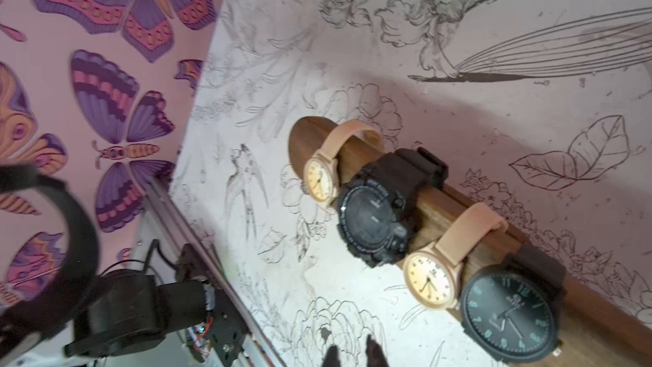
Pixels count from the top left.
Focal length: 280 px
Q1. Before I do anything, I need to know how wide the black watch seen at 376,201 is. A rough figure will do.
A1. 43 millimeters

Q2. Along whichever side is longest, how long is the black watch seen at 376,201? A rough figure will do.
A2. 71 millimeters

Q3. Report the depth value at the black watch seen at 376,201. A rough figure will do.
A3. 159 millimeters

